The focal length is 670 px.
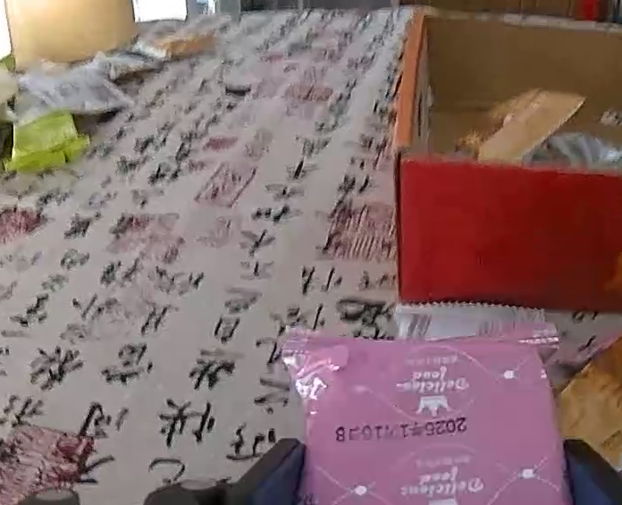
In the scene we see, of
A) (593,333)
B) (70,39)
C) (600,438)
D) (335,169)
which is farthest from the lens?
(70,39)

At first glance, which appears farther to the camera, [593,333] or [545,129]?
[545,129]

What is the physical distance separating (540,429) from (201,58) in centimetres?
53.2

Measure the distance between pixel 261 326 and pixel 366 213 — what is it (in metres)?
0.099

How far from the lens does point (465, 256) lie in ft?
0.845

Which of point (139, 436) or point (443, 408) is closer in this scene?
point (443, 408)

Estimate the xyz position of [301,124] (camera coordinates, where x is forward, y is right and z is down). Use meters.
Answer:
(0.448, -0.008, -0.086)

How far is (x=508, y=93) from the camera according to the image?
44.0cm

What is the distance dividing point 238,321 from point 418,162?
0.101 metres

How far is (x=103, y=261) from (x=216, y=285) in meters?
0.068

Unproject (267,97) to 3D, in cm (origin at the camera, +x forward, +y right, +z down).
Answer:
(49.6, -3.5, -11.6)

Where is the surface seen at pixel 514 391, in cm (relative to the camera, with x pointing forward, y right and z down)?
(14.0, 4.4, 3.1)

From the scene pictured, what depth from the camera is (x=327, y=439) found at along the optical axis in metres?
0.139

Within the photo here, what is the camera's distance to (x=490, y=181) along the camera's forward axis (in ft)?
0.771

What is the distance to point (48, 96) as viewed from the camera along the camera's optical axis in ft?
1.469

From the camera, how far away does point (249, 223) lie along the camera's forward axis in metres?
0.345

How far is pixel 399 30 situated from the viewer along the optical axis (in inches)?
25.12

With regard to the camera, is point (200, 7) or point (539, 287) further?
point (200, 7)

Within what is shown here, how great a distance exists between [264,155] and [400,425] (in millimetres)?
290

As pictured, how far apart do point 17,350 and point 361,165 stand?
0.218 metres

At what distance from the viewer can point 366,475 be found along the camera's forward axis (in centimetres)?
13.1

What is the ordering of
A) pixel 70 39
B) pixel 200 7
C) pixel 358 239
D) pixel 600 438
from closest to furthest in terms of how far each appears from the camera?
pixel 600 438
pixel 358 239
pixel 70 39
pixel 200 7

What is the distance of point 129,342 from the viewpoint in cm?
27.3
